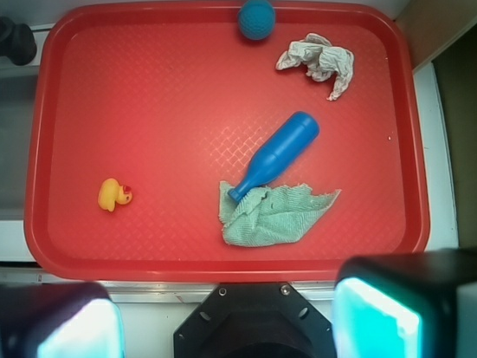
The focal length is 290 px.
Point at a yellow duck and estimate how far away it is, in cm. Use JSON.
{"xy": [114, 192], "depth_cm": 27.3}
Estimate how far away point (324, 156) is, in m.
0.300
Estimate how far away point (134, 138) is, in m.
0.299
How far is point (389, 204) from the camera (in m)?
0.295
